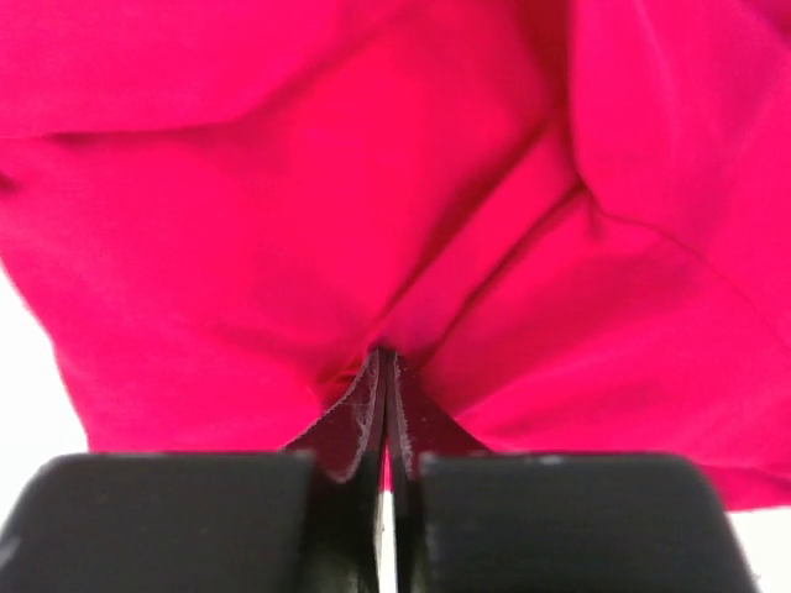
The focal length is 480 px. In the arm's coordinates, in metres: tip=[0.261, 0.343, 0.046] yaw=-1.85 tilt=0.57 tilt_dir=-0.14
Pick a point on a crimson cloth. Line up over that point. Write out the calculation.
Crimson cloth: pixel (532, 197)
Going straight down, the gripper lands at: (386, 365)
Offset right in the image ≈ 0.039 m
Offset up in the image ≈ 0.052 m
Image right, in the arm's axes = (cos(yaw), sin(yaw)) = (cos(-1.85), sin(-1.85)) = (-0.276, -0.961)
Image up, in the arm's axes = (-sin(yaw), cos(yaw)) = (0.961, -0.276)
Move = offset right * image right + offset up * image up = 0.039 * (-0.276, -0.961) + 0.052 * (0.961, -0.276) = (0.039, -0.052) m
Goal = tip + move = (0.261, 0.343) + (0.039, -0.052) = (0.300, 0.291) m
Length of the move = sqrt(0.039^2 + (-0.052)^2) = 0.065 m
Lined up before moving (within 0.02 m)? 0.065 >= 0.02, so no
